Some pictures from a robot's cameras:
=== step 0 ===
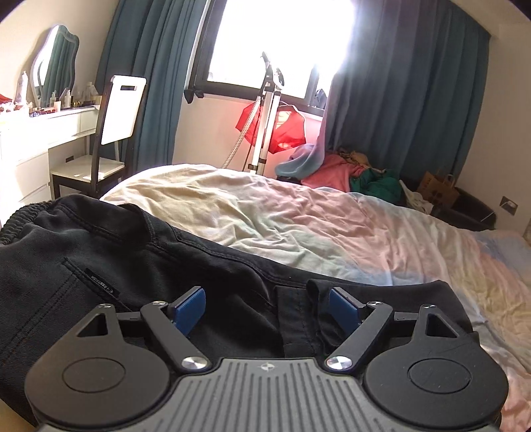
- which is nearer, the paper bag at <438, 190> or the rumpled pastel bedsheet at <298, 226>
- Should be the rumpled pastel bedsheet.
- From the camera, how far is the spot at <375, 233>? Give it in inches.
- The depth is 23.8 inches.
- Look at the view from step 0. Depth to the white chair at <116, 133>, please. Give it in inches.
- 42.8 inches from the camera.
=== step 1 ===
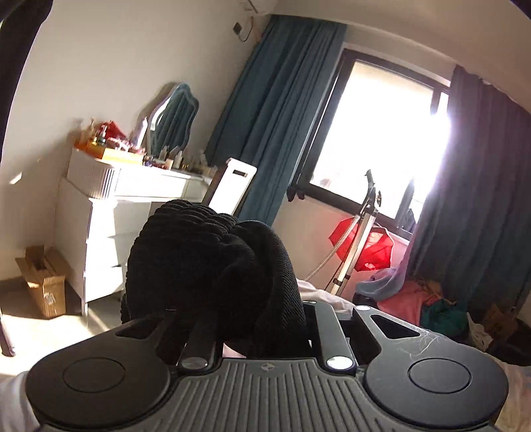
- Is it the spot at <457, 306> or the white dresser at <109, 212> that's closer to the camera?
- The white dresser at <109, 212> is the nearer one.
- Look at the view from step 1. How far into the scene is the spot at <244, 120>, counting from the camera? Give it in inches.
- I'd say 74.7 inches.
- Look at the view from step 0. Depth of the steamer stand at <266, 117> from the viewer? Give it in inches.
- Somewhere near 44.6 inches.
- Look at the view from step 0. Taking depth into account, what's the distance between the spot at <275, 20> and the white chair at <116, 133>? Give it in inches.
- Looks like 56.1 inches.
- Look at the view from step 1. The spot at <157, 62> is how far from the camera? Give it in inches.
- 44.9 inches or so.
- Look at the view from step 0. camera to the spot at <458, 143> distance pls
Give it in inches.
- The depth is 63.1 inches.
